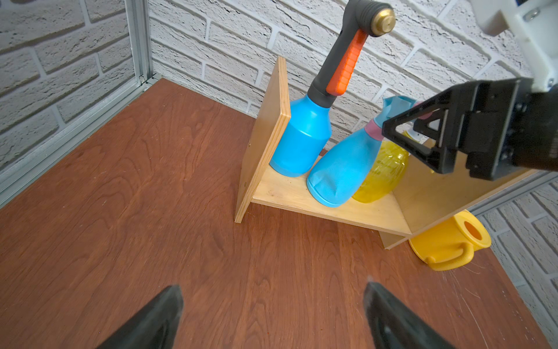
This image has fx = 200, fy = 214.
From the hand's current position, the blue pump sprayer at pixel x=338, y=175 is to the right.
Moving straight along its axis, the tool tip reaches the level of the blue pump sprayer at pixel x=338, y=175 after 22 cm.
